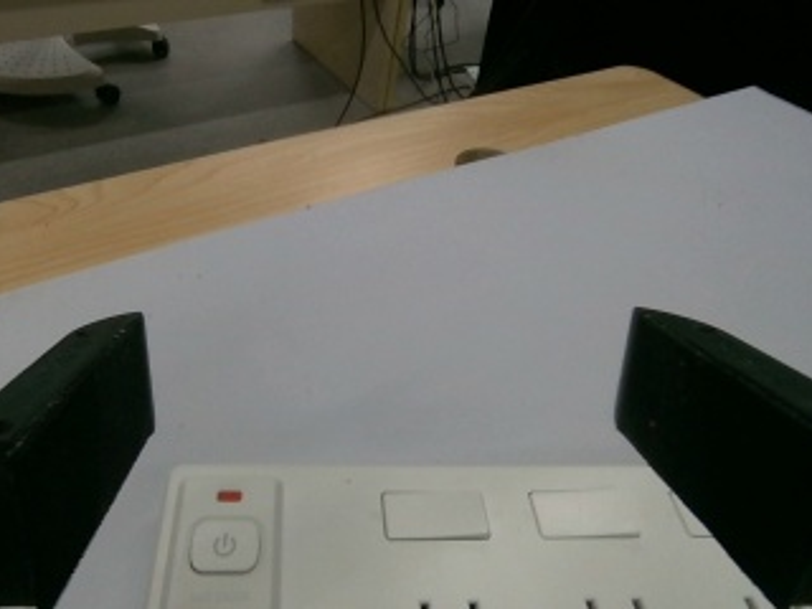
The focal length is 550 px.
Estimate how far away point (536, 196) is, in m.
0.31
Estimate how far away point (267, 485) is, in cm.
15.7
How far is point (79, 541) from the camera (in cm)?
7.4
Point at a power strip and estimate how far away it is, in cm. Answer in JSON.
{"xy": [381, 539], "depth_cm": 15.0}
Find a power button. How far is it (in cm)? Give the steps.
Pixel: (224, 539)
Edges: (191, 545), (260, 545)
Apparent span = 260 - 191 = 69 px
Physical span ≈ 1.8 cm
Depth = focal length * physical span / apparent span = 550 * 1.8 / 69 = 14.3 cm
